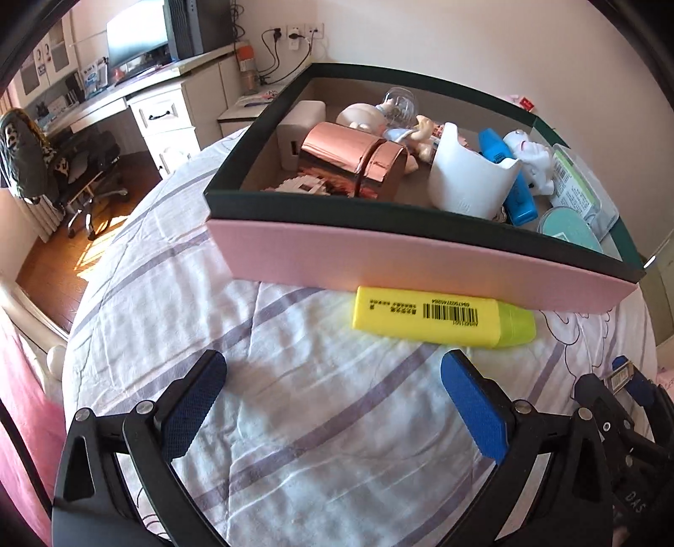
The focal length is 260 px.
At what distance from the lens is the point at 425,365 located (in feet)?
0.365

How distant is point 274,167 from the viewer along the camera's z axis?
0.506ft

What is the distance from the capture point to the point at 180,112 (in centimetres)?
67.2

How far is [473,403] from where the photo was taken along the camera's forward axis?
0.075 meters

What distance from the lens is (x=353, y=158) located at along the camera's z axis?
0.412ft

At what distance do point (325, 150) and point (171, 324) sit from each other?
12.5 centimetres

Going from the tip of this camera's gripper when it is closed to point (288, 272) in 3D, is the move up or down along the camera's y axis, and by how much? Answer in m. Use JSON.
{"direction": "up", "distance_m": 0.037}

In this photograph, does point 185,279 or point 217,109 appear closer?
point 185,279

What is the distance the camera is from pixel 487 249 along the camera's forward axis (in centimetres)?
9.0

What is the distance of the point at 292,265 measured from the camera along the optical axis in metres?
0.115

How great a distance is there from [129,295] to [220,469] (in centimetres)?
11.0

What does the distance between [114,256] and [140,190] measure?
1641mm

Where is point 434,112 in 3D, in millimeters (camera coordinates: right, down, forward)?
(116, -186, 233)

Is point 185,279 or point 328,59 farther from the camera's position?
point 328,59

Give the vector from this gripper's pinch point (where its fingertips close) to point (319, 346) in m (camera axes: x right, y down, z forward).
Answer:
(-0.005, -0.003, -0.015)

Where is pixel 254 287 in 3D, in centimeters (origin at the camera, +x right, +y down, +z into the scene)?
(-4.0, 0.5, 13.0)

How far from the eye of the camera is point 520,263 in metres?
0.092

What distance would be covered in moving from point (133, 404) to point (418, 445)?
0.452 ft

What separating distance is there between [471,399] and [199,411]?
0.101 m

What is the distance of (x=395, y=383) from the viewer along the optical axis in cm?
10.6

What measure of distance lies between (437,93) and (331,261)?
250mm

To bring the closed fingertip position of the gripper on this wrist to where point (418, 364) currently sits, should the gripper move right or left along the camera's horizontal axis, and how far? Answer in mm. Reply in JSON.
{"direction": "right", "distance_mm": 41}

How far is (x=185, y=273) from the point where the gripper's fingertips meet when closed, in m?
0.091

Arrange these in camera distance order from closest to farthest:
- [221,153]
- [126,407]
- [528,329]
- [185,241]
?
[126,407] < [528,329] < [185,241] < [221,153]

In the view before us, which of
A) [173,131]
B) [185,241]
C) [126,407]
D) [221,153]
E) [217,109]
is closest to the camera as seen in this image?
[126,407]

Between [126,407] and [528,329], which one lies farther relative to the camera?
[528,329]

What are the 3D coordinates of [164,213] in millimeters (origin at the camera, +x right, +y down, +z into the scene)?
(-121, -47, 157)
